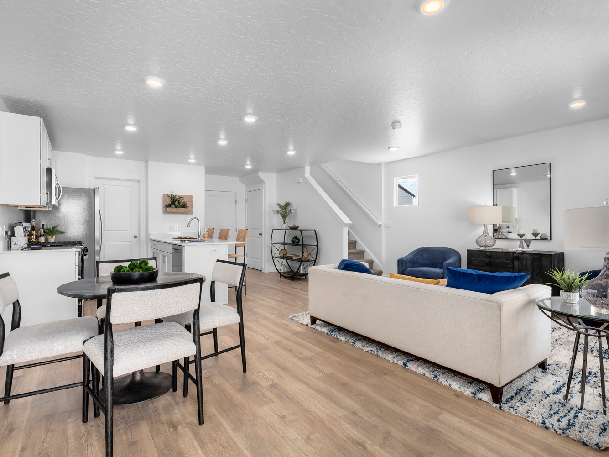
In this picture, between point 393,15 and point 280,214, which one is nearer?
point 393,15

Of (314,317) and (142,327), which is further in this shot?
(314,317)

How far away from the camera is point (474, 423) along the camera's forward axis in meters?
1.86

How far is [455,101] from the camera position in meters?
3.19

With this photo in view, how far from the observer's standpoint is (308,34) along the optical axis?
2076mm

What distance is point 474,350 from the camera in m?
2.15

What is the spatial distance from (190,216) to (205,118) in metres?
3.26

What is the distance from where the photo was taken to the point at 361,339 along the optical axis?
3.18m

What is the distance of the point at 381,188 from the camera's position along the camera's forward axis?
6442mm

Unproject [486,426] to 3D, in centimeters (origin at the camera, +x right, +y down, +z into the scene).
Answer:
(101, 110, 183)

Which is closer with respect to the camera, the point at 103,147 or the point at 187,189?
the point at 103,147

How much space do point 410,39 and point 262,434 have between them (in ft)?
8.25

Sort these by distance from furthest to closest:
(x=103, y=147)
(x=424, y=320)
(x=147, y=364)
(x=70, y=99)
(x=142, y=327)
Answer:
(x=103, y=147) → (x=70, y=99) → (x=424, y=320) → (x=142, y=327) → (x=147, y=364)

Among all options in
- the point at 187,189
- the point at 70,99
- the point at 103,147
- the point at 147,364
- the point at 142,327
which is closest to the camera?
the point at 147,364

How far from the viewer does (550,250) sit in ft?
14.0

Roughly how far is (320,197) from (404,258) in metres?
2.09

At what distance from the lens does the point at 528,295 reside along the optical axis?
7.21 feet

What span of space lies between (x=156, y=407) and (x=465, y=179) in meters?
4.96

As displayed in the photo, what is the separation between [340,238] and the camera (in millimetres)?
6141

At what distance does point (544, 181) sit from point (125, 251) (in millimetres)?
6838

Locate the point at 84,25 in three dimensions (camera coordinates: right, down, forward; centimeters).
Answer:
(-129, -119, 197)

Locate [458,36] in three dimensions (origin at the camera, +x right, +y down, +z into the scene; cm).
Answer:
(98, -122, 210)

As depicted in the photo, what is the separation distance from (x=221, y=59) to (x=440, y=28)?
1.47 meters
